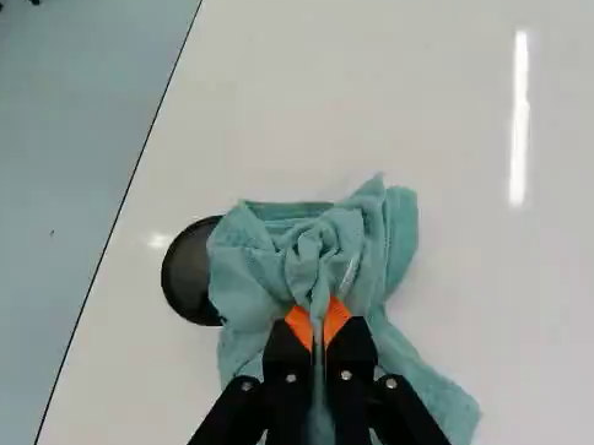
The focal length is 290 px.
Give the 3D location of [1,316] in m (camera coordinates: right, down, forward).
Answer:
(-1.034, 0.333, 1.037)

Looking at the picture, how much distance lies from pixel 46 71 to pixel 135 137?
63.6 cm

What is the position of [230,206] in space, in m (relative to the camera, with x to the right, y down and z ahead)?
(-0.055, -0.012, 0.251)

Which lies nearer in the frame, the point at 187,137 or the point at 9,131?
the point at 187,137

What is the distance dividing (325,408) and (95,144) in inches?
58.84

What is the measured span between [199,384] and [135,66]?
1.610m

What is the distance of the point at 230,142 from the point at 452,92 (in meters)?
0.207

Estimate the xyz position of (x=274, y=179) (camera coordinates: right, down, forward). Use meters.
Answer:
(-0.019, -0.035, 0.257)

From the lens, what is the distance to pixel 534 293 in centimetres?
20.0

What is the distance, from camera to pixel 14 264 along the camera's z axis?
1114 mm

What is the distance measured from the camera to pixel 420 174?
0.807 feet

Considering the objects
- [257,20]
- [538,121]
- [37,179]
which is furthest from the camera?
[37,179]

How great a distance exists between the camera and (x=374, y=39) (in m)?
0.307

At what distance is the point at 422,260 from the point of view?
0.217 metres

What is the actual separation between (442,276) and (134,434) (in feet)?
0.805

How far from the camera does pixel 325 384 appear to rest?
0.124 meters

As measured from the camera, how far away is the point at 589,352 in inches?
7.11

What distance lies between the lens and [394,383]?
0.373 ft

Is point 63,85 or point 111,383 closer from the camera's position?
point 111,383

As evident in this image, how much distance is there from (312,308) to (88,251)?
1.228m

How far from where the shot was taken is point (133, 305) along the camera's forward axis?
22.6 cm

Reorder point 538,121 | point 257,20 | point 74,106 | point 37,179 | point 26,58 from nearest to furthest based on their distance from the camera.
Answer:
point 538,121
point 257,20
point 37,179
point 74,106
point 26,58
